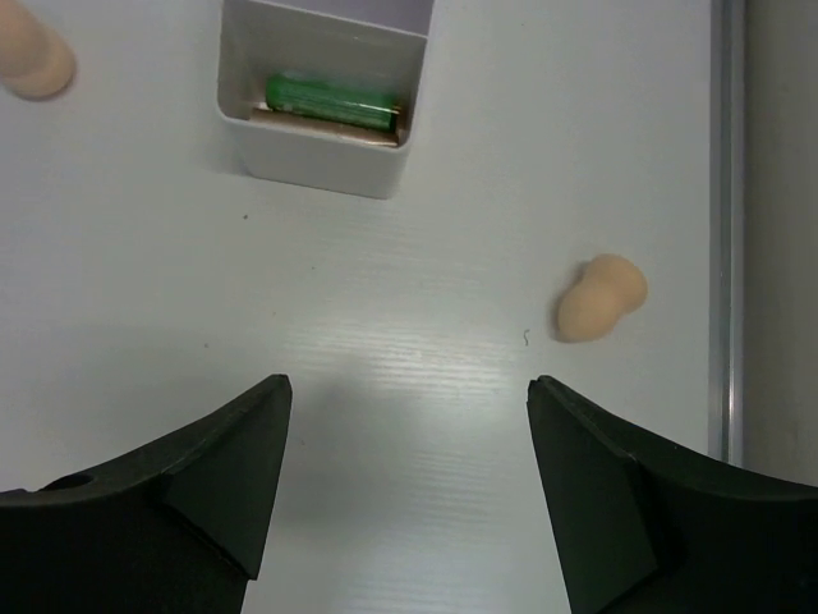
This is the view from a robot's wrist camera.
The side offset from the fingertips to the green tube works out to 1.5 inches left.
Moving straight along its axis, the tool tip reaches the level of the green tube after 7.1 inches.
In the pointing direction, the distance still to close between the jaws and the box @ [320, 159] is 5.9 inches.
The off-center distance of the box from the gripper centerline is 1.8 inches left.
